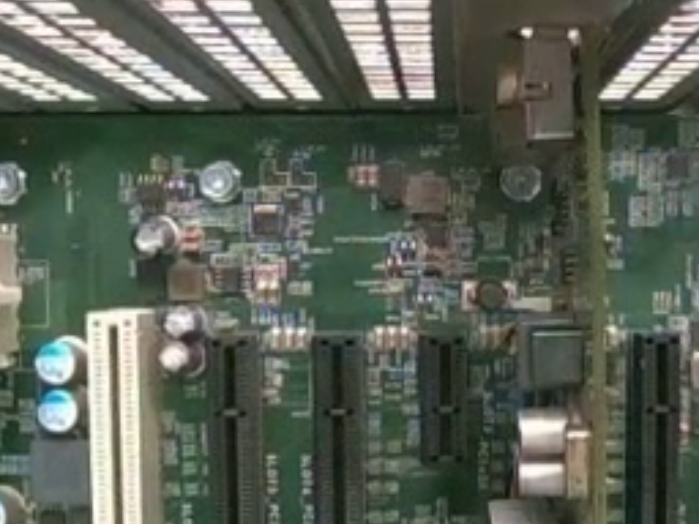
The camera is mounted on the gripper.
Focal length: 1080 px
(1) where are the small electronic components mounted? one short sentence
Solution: They're mounted on a green circuit board.
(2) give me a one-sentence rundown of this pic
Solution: A close view of a green computer board with black and cream slots, capacitors and other small parts, with vented metal along the top.
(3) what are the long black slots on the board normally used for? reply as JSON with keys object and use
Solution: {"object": "expansion slot", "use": "plugging expansion cards into the motherboard"}
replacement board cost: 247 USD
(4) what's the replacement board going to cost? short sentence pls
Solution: The replacement board costs 247 USD.
(5) Estimate the distance from the camera to the spot at (189, 421). I need it in centimetres.
Solution: 21.5
